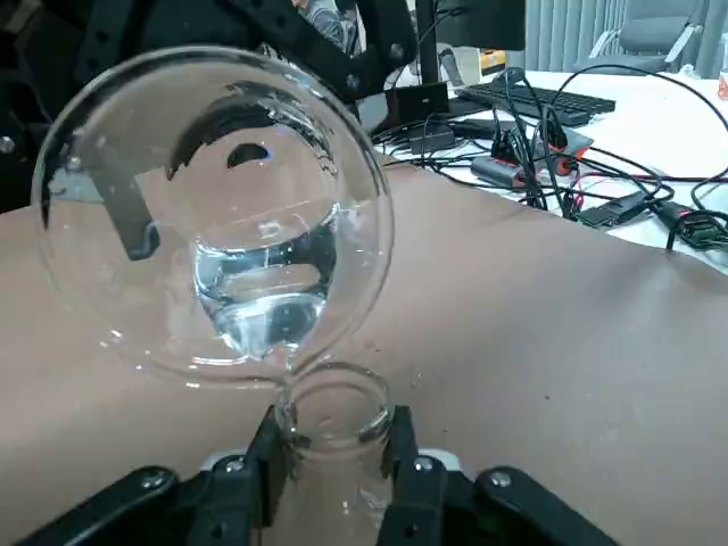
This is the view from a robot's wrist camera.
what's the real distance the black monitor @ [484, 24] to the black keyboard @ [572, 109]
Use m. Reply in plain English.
The distance of the black monitor @ [484, 24] from the black keyboard @ [572, 109] is about 0.267 m.
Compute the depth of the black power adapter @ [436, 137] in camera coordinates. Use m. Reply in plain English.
The black power adapter @ [436, 137] has a depth from the camera of 0.836 m.
